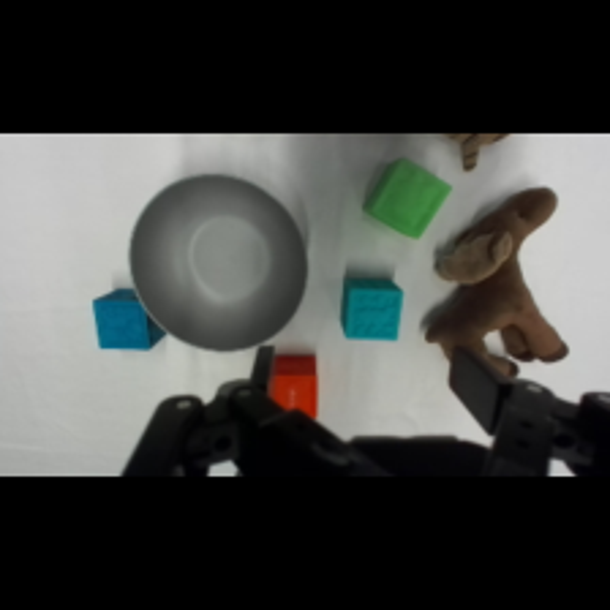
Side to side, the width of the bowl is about 0.174 m.
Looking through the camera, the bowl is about 0.383 m away.
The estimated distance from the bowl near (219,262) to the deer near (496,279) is 0.301 m.
